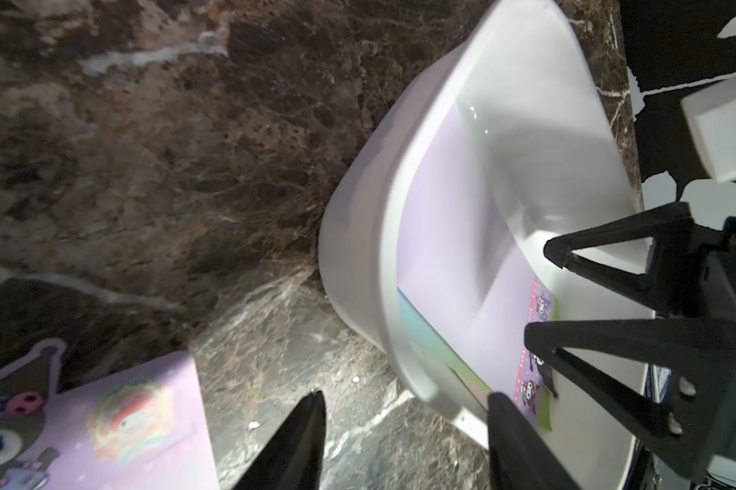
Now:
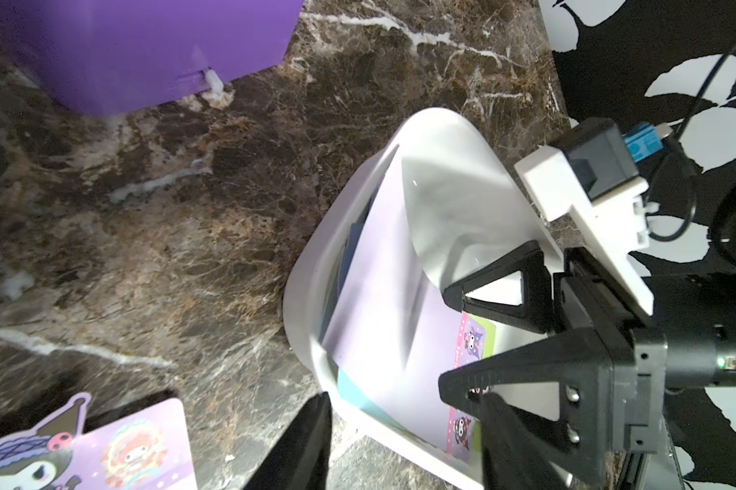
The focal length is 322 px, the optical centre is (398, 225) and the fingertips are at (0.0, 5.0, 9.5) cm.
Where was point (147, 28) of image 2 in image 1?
out of view
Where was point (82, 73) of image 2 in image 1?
out of view
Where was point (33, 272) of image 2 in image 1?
out of view
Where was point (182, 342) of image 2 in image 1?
[191, 280]
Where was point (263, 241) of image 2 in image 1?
[294, 158]
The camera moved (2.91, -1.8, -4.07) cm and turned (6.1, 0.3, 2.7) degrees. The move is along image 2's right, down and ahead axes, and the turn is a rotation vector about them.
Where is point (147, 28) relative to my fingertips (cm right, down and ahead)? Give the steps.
Match in image 1: out of view, so can't triangulate
Depth ≈ 10.9 cm
Right of the camera ≈ -8.5 cm
Down from the camera ≈ -6.3 cm
From the fingertips = (right, down, depth) − fingertips = (-8.5, -6.3, 10.9) − (0.0, 5.0, 9.5) = (-8.5, -11.3, 1.4) cm
Is that point where the fingertips would close? no
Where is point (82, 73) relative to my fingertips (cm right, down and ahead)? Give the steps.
Match in image 1: out of view, so can't triangulate
Depth ≈ 11.3 cm
Right of the camera ≈ -11.2 cm
Down from the camera ≈ -5.0 cm
From the fingertips = (right, down, depth) − fingertips = (-11.2, -5.0, 11.3) − (0.0, 5.0, 9.5) = (-11.2, -10.0, 1.8) cm
Is that point where the fingertips would close? no
